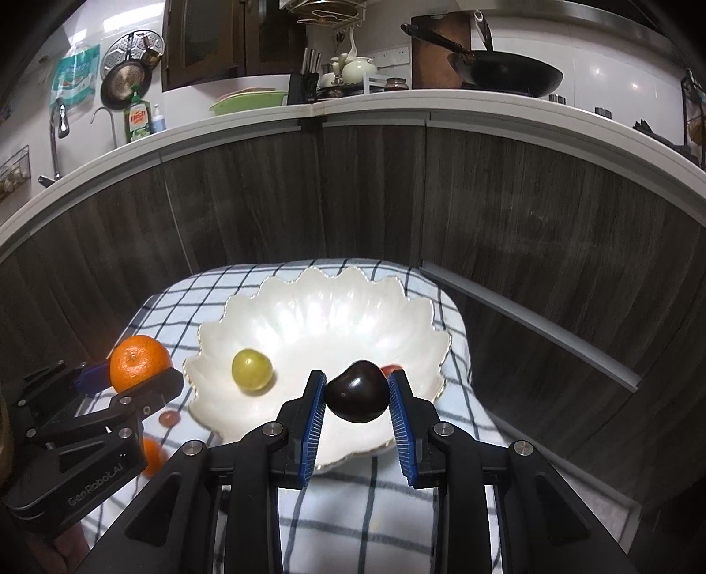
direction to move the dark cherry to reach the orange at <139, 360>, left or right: left
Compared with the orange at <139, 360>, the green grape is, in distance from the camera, farther.
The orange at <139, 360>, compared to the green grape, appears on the left side in the image.
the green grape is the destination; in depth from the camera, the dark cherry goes farther
